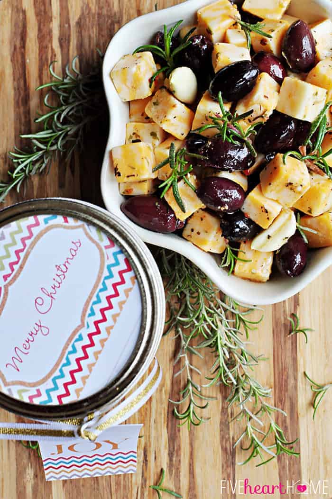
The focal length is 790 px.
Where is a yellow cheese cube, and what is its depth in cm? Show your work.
Position in the image: (259, 101)
Edges: (243, 128), (272, 78)
Apparent span = sqrt((272 - 243)**2 + (128 - 78)**2) = 58 px
True span ~ 2.4 cm
Depth = focal length * true span / apparent span = 790 * 2.4 / 58 = 32.7 cm
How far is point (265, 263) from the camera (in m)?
0.354
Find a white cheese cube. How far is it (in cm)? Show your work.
Position in the image: (300, 99)
Edges: (280, 93), (323, 105)
Apparent span = sqrt((323 - 280)**2 + (105 - 93)**2) = 45 px
True span ~ 1.9 cm
Depth = focal length * true span / apparent span = 790 * 1.9 / 45 = 33.4 cm
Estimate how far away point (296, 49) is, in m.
0.331
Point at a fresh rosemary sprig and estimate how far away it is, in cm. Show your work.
Position in the image: (167, 49)
Edges: (150, 86), (182, 21)
Apparent span = sqrt((182 - 150)**2 + (86 - 21)**2) = 72 px
True span ~ 3.2 cm
Depth = focal length * true span / apparent span = 790 * 3.2 / 72 = 35.1 cm
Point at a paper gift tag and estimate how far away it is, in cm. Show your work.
Position in the image: (92, 454)
Edges: (43, 464), (136, 445)
Apparent span = sqrt((136 - 43)**2 + (464 - 445)**2) = 95 px
True span ~ 4.7 cm
Depth = focal length * true span / apparent span = 790 * 4.7 / 95 = 39.1 cm
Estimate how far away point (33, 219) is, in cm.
32.8
